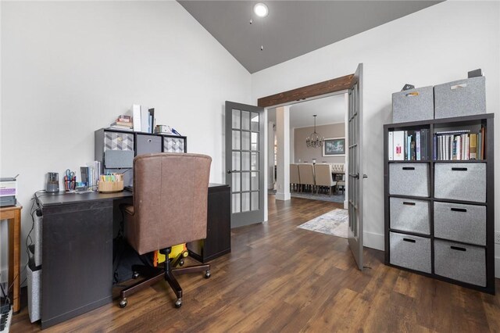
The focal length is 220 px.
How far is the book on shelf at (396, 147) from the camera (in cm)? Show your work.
Opposite edges: (396, 130), (396, 160)
Physical span ≈ 28.8 cm
Span in pixels = 160 - 130 = 30 px
Depth = focal length * physical span / span in pixels = 220 * 28.8 / 30 = 211.2 cm
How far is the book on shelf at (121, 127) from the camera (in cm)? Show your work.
Opposite edges: (109, 126), (132, 126)
Physical span ≈ 23.0 cm
Span in pixels = 132 - 109 = 23 px
Depth = focal length * physical span / span in pixels = 220 * 23.0 / 23 = 220.0 cm
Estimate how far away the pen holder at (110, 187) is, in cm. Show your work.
Opposite edges: (97, 187), (124, 187)
Physical span ≈ 22.1 cm
Span in pixels = 124 - 97 = 27 px
Depth = focal length * physical span / span in pixels = 220 * 22.1 / 27 = 180.1 cm
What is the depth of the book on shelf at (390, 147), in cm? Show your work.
Opposite edges: (391, 131), (390, 160)
Physical span ≈ 28.7 cm
Span in pixels = sqrt((391 - 390)^2 + (160 - 131)^2) = 29 px
Depth = focal length * physical span / span in pixels = 220 * 28.7 / 29 = 217.7 cm
